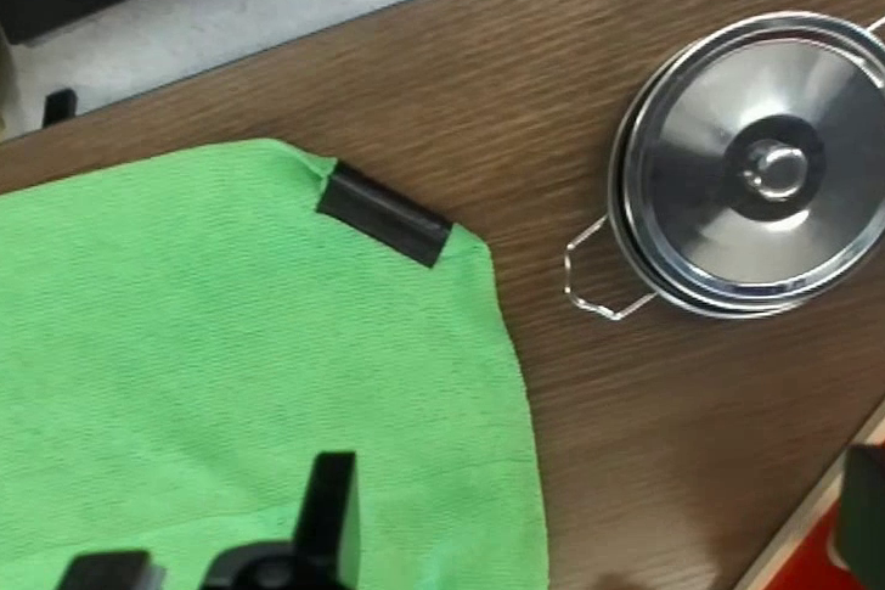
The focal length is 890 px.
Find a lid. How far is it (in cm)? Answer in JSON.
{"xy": [709, 209], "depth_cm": 31.7}
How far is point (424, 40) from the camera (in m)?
0.324
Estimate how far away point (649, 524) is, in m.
0.380
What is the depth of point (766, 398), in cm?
35.8
